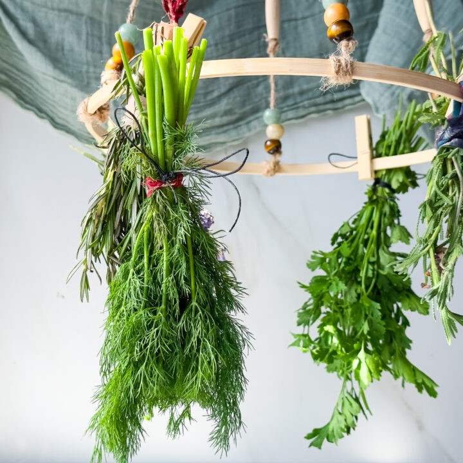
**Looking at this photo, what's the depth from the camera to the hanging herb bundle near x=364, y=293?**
0.820 m

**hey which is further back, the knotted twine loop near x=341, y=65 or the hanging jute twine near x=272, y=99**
the hanging jute twine

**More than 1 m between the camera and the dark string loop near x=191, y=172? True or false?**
false

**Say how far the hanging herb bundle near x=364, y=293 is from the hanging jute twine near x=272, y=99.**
0.219 m

